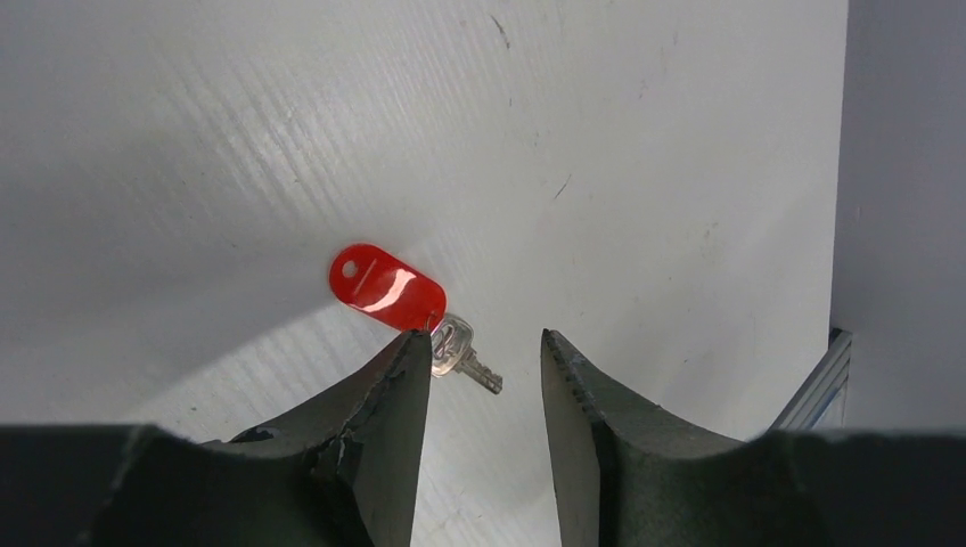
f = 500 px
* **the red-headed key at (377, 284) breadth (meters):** 0.022
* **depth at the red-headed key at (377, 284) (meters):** 0.175
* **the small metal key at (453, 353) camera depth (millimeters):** 205
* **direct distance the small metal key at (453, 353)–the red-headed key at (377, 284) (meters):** 0.049
